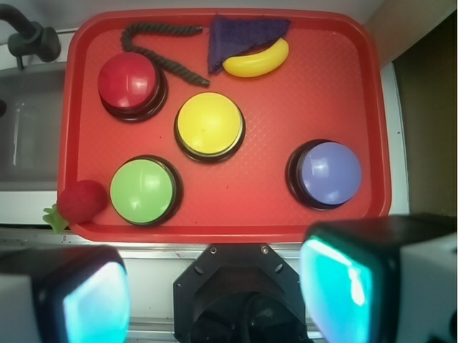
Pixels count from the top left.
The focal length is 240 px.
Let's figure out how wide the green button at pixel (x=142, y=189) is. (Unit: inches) Measured across, the green button at pixel (x=142, y=189) comes to 2.7 in.
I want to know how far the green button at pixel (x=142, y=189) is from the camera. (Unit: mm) Looking through the camera, the green button at pixel (x=142, y=189) is about 253 mm away.
